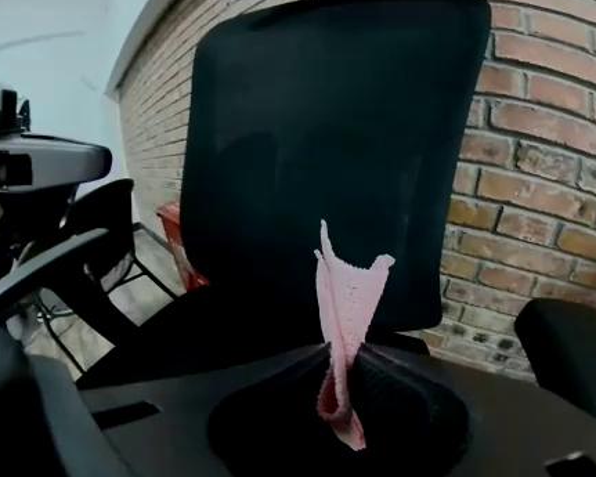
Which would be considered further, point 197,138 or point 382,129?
point 197,138

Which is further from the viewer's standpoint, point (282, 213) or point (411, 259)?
point (282, 213)

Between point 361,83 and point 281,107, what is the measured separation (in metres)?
0.133

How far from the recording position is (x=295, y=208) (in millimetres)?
322

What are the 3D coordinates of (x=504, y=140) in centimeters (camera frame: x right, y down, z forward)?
(34.0, -17.3, 22.8)

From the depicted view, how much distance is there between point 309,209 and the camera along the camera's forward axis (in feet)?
1.020

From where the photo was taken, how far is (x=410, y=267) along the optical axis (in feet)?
0.805

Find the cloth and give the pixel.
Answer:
[346,297]

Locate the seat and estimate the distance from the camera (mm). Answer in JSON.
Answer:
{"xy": [181, 329], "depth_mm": 366}

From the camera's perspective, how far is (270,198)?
1.118 feet

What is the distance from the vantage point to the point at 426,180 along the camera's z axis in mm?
218

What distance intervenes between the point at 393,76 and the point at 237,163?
285 millimetres

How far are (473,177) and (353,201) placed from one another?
246mm

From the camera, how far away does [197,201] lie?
40.0 cm

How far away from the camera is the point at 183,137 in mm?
911

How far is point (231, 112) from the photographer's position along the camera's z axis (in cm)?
35.8

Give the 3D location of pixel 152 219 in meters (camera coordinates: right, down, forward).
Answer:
(-1.343, -0.172, 1.813)

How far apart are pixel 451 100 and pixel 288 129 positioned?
238mm

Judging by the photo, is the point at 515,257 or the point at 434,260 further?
the point at 515,257
